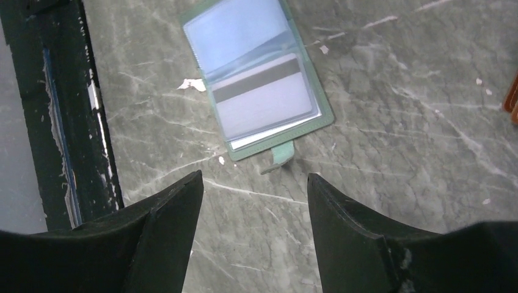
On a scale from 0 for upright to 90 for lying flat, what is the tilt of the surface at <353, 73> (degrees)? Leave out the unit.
90
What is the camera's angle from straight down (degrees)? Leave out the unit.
17
